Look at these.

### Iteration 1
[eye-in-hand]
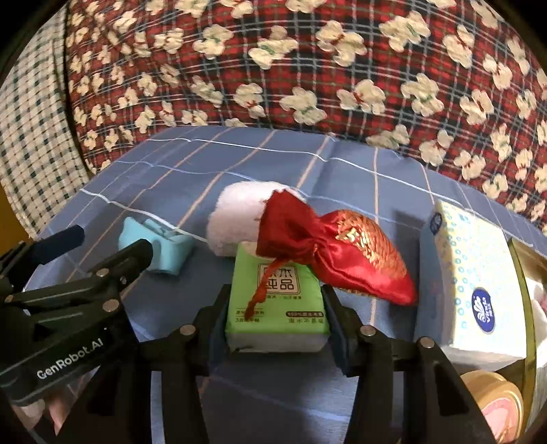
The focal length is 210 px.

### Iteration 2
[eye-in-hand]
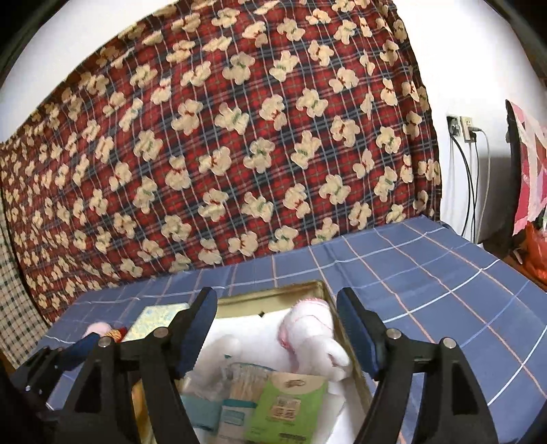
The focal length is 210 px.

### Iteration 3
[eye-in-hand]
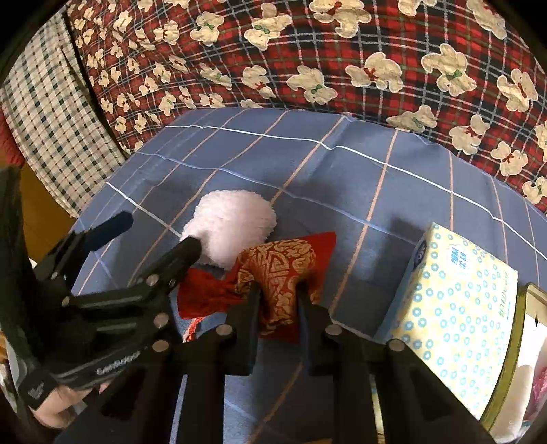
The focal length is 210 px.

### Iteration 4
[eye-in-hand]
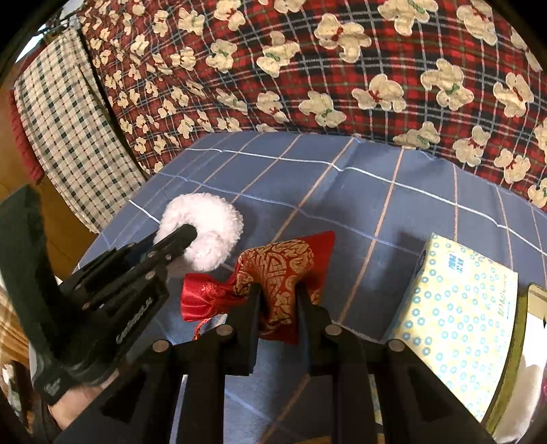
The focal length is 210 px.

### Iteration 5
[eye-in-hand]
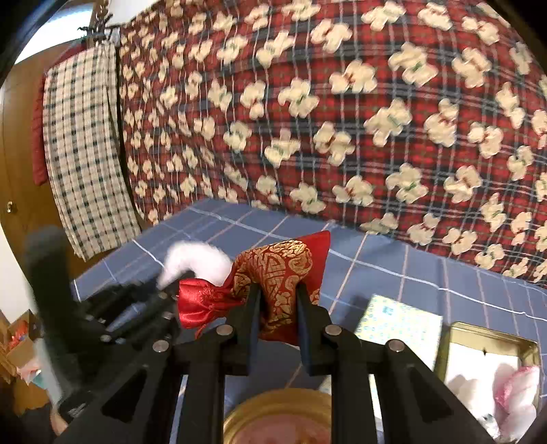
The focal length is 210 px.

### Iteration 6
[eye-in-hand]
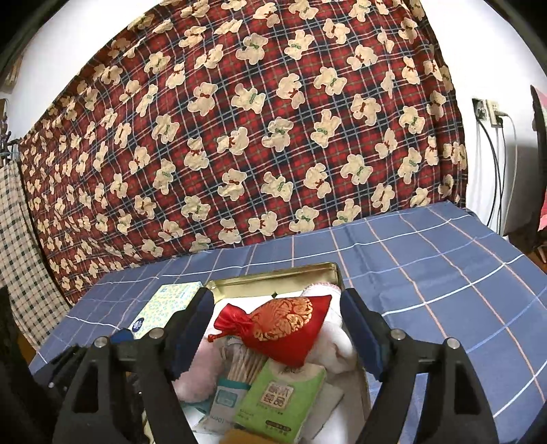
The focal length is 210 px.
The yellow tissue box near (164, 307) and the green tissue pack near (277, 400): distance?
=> approximately 216 millimeters
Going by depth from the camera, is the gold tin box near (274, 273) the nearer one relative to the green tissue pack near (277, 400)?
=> no
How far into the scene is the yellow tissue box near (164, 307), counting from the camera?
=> approximately 258 millimeters
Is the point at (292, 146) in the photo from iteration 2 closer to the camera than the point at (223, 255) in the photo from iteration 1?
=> no
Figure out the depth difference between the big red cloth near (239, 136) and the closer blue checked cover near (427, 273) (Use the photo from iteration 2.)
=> approximately 111 millimeters
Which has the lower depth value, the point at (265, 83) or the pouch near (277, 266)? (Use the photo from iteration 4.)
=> the pouch near (277, 266)
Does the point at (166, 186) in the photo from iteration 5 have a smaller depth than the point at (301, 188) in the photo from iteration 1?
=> no
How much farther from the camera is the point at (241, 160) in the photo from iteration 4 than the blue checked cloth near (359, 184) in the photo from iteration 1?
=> 103 millimeters
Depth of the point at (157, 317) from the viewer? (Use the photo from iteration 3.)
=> approximately 77 millimeters
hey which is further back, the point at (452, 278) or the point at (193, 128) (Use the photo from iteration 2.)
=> the point at (193, 128)
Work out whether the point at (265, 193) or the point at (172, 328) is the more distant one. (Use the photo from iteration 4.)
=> the point at (265, 193)
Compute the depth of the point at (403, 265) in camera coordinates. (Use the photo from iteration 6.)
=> approximately 290 millimeters
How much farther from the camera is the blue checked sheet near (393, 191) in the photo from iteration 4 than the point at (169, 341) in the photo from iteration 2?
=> 149 millimeters
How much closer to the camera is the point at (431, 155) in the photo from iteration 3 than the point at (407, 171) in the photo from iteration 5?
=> 81 millimeters
